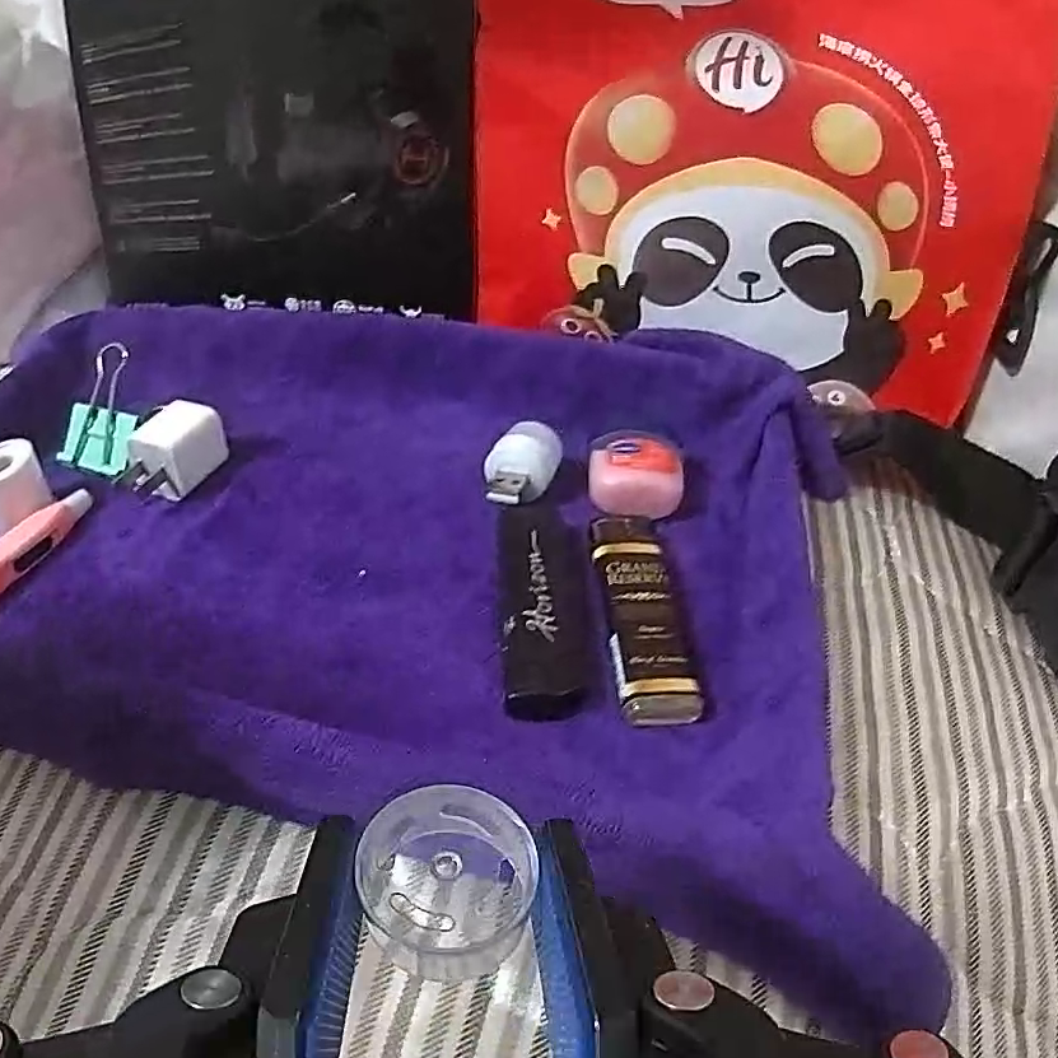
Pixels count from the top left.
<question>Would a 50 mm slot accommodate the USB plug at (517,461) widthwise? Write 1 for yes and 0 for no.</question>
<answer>1</answer>
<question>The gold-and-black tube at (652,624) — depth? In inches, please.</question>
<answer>8.7</answer>
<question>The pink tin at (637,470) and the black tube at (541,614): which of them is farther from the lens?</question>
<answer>pink tin</answer>
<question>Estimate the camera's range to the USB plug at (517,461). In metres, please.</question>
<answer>0.264</answer>
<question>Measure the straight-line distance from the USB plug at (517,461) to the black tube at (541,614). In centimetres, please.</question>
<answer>6.7</answer>
